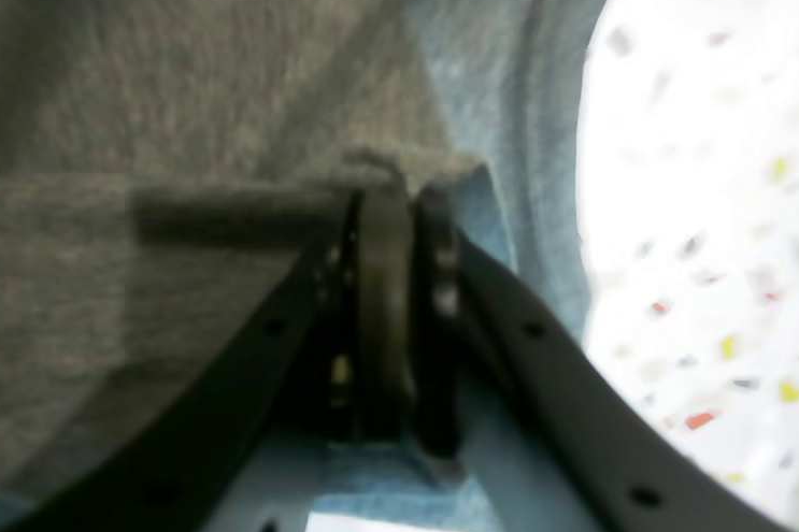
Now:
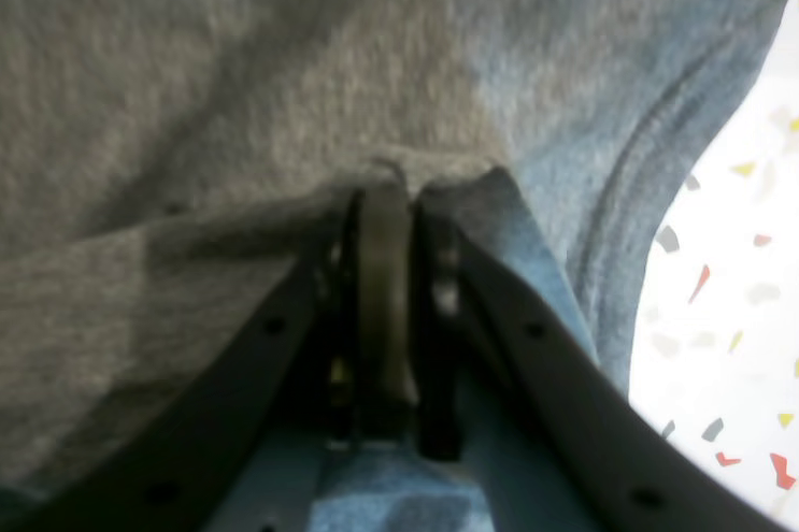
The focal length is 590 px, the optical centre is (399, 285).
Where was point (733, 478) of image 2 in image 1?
[714, 296]
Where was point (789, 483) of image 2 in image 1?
[771, 298]
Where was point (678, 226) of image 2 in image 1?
[630, 20]
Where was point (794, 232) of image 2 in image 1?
[753, 22]
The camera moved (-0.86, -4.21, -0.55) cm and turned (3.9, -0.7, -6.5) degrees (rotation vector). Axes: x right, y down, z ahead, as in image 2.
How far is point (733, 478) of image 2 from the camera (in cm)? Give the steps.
Same point in image 1: (714, 296)
Lens distortion: small
With the camera's turn undone = (714, 296) rotated by (-3.9, 0.7, 6.5) degrees = (720, 373)
Shift in y = 373 − 478 = -105 px
Pixels from centre = 373 − 285 = 88 px
Depth = (focal length × move down − pixels from centre × move ahead) / shift = (590 × (-4.21) − 88 × (-0.55)) / (-105) = (-2483.9 − (-48.4)) / (-105) = -2435.5 / (-105) = 23.2 cm
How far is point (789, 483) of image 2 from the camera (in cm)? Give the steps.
Same point in image 1: (771, 298)
Lens distortion: small
With the camera's turn undone = (771, 298) rotated by (-3.9, 0.7, 6.5) degrees = (777, 382)
Shift in y = 382 − 483 = -101 px
Pixels from centre = 382 − 285 = 97 px
Depth = (focal length × move down − pixels from centre × move ahead) / shift = (590 × (-4.21) − 97 × (-0.55)) / (-101) = (-2483.9 − (-53.35)) / (-101) = -2430.55 / (-101) = 24.1 cm
